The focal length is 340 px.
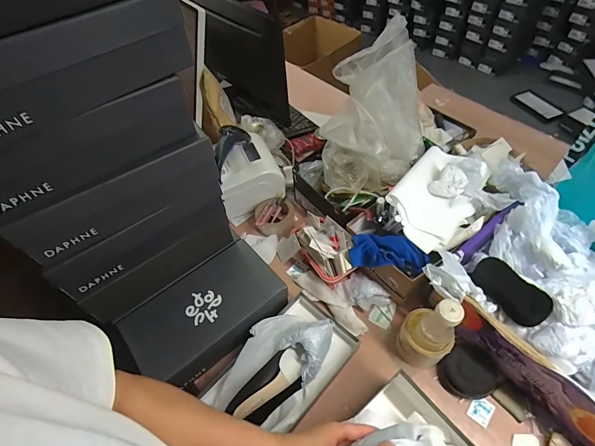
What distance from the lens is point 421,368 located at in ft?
2.138

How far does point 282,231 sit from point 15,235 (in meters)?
0.521

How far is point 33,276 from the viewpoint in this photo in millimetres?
481

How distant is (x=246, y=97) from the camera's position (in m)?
1.091

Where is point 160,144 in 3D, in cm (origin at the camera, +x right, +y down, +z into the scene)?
(-20.0, -11.5, 48.9)

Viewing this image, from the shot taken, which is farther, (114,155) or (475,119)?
(475,119)

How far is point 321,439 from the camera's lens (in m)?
0.399

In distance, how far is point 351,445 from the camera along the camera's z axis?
422mm

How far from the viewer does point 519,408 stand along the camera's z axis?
0.596m

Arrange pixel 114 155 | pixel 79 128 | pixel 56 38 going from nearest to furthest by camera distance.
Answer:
pixel 56 38 → pixel 79 128 → pixel 114 155

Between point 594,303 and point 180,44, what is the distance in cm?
71.9

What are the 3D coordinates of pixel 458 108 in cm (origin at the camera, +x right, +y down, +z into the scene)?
(57.8, -41.1, 120.8)

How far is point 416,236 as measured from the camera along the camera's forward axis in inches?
27.89

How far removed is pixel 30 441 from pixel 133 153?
0.360m

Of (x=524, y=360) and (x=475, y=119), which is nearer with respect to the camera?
(x=524, y=360)

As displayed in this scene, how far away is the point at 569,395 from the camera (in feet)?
1.690

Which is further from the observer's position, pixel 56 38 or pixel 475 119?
pixel 475 119

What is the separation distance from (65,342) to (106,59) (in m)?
0.308

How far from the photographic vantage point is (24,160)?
1.287 feet

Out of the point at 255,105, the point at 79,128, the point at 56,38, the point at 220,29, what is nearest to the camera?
the point at 56,38

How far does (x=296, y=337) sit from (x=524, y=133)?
1.023 meters

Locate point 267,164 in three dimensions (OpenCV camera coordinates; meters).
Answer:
(-0.075, -0.144, 0.830)

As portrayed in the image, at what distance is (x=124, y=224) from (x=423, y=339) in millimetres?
548
